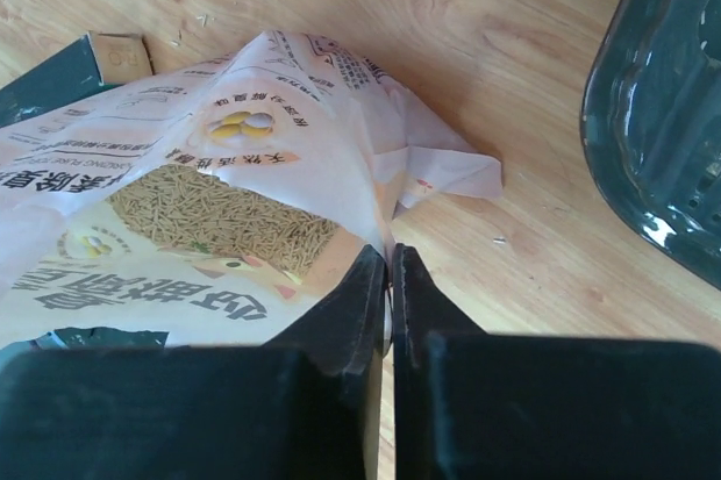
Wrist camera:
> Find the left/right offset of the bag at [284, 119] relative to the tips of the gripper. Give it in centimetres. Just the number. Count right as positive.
-2.9
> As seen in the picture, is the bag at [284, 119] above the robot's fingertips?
yes
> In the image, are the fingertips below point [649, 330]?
no
